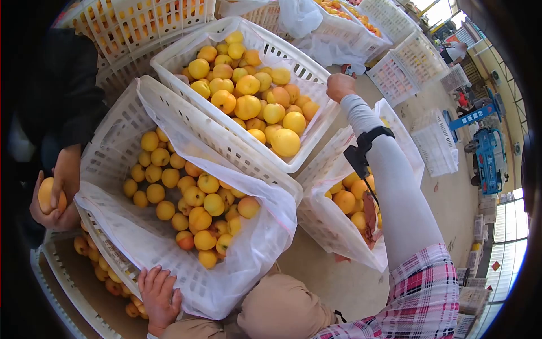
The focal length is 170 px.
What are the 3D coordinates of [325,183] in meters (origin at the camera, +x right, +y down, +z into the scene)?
(0.117, 0.020, 0.364)

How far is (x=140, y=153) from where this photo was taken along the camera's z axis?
467 millimetres

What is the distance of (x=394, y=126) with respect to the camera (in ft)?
1.794

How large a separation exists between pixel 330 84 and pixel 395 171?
29.0 centimetres

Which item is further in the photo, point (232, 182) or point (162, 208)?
point (162, 208)

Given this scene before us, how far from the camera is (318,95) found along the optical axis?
53.5 cm

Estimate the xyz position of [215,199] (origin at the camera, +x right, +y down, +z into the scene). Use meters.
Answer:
(-0.165, 0.074, 0.487)

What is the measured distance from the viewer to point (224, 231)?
0.512 metres

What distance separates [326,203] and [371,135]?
171mm

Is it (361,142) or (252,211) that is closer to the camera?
(361,142)

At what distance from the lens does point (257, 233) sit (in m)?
0.336

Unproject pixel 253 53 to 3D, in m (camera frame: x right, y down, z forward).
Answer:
(-0.061, -0.414, 0.487)

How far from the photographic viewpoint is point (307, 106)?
50.2cm

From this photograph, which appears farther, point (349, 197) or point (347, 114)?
point (349, 197)

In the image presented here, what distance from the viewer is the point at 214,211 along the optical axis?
0.488 m

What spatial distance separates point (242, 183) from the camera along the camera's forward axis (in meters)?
0.343

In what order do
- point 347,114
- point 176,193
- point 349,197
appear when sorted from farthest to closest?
1. point 176,193
2. point 349,197
3. point 347,114

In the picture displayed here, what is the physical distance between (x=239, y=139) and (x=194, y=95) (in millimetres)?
153

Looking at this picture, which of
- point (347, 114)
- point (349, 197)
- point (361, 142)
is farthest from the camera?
point (349, 197)

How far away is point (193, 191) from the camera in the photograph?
477 mm

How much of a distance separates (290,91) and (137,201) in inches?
25.15

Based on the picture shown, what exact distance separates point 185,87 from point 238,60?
32.5 cm

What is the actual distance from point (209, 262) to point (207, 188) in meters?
0.225
